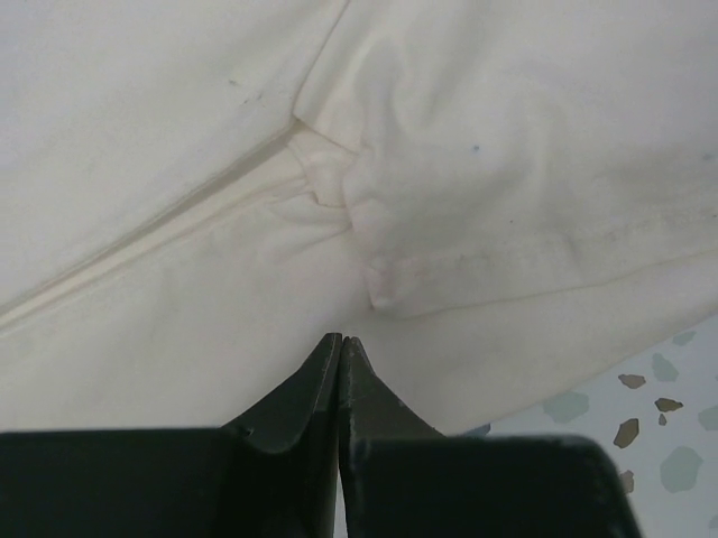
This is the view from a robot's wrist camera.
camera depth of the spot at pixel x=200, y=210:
165 millimeters
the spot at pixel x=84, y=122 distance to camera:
161 millimeters
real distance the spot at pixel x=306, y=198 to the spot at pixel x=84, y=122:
88 millimeters
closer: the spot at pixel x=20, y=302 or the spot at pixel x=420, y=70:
the spot at pixel x=420, y=70
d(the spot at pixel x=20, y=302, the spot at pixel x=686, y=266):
262 millimeters
